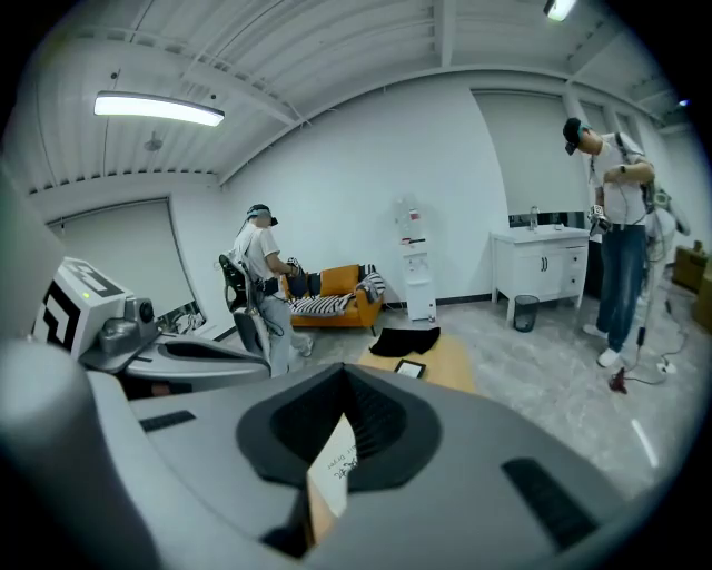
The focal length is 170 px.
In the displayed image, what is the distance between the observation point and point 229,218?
8.470ft

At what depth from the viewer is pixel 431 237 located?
5.476 ft

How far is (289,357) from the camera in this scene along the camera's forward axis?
1.652m

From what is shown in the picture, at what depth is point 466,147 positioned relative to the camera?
3.999 ft

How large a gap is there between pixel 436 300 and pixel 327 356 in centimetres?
138.5

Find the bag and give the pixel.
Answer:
[334,468]

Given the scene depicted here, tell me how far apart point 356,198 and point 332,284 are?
3.476 ft

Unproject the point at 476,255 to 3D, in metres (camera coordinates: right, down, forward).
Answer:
(1.381, -0.310, 1.536)

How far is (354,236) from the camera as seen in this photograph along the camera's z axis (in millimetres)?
1949

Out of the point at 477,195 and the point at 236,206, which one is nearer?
the point at 477,195

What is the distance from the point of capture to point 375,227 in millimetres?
1834

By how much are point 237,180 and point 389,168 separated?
248.3 centimetres

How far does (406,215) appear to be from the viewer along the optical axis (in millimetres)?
1466

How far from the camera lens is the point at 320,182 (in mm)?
1860

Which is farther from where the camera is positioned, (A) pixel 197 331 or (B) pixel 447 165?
(A) pixel 197 331

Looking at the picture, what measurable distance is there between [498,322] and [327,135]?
9.051 feet

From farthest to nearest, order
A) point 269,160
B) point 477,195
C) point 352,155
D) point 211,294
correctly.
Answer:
point 211,294, point 269,160, point 352,155, point 477,195

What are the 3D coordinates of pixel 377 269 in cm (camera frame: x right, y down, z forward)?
(34.9, -17.1, 198.2)
